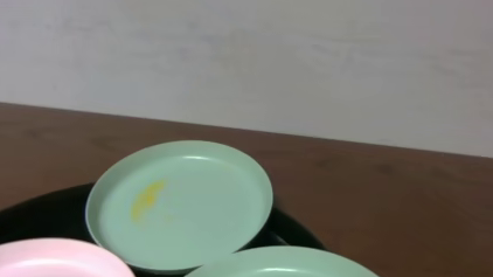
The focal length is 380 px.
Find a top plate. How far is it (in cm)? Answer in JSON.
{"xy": [180, 203], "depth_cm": 39.2}
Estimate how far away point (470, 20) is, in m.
0.490
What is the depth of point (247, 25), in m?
0.540
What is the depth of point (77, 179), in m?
0.470
